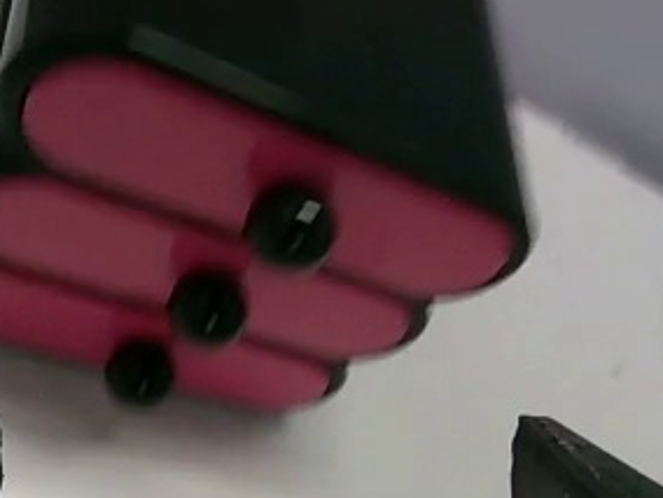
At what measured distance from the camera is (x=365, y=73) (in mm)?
311

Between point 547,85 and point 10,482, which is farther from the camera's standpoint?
point 547,85

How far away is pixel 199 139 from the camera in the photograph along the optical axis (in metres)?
0.283

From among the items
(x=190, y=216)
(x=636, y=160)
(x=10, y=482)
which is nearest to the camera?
(x=190, y=216)

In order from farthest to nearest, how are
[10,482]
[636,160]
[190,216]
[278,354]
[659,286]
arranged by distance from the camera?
[636,160]
[659,286]
[278,354]
[10,482]
[190,216]

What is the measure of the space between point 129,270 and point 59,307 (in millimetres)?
41

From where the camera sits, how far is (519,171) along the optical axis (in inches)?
13.42

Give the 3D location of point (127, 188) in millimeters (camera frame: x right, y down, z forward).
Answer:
(-67, -19, 298)

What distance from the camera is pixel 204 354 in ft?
1.264

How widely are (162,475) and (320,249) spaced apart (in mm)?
159

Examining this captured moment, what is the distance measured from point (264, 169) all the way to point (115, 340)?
0.403ft

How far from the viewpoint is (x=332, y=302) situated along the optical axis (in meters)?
0.359

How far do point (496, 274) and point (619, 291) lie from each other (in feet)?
1.272

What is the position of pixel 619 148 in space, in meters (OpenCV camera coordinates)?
(0.254, -0.087, 0.833)

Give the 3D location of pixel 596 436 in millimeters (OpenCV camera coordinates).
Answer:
(171, 121, 594)

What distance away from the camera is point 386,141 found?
29.9 cm

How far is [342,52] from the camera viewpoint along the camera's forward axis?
0.310 meters

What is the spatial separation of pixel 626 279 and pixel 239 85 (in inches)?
20.24

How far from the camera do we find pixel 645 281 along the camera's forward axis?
732 millimetres

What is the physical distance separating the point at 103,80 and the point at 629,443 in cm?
47.4

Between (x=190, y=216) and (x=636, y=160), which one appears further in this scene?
(x=636, y=160)

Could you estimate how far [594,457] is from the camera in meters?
0.120
